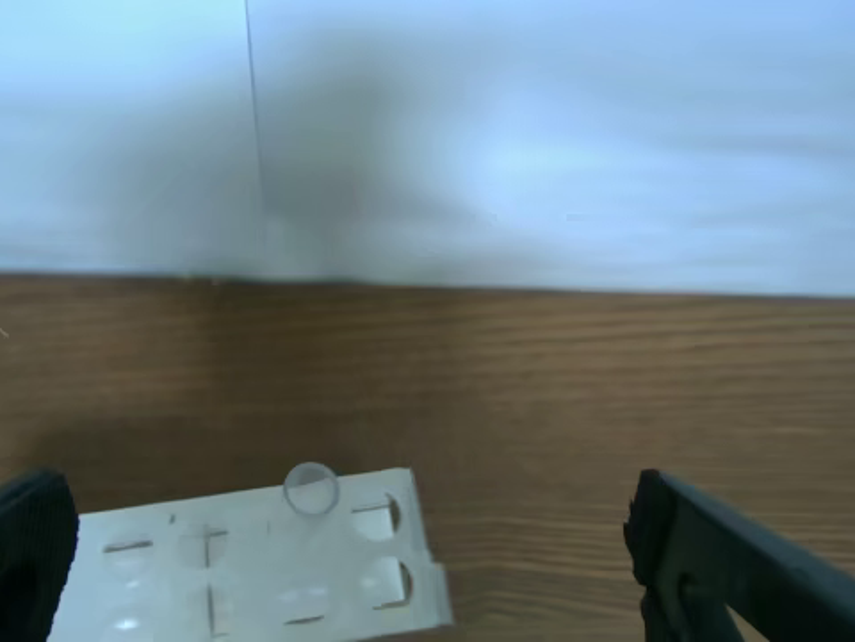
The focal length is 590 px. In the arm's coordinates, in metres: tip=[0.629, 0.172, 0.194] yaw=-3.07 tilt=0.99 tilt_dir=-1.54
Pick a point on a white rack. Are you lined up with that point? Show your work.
White rack: pixel (244, 571)
Going straight down, the gripper lands at: (331, 573)
Offset right in the image ≈ -0.029 m
Offset up in the image ≈ 0.000 m
Image right, in the arm's axes = (cos(yaw), sin(yaw)) = (cos(-3.07), sin(-3.07)) = (-0.997, -0.072)
Image up, in the arm's axes = (-sin(yaw), cos(yaw)) = (0.072, -0.997)
Move = offset right × image right + offset up × image up = -0.029 × (-0.997, -0.072) + 0.000 × (0.072, -0.997) = (0.029, 0.002) m
New position = tip + move = (0.629, 0.172) + (0.029, 0.002) = (0.658, 0.174) m
Distance to move = √(0.029² + 0.002²) = 0.029 m
Lined up (within 0.02 m)? 0.029 ≥ 0.02, so no
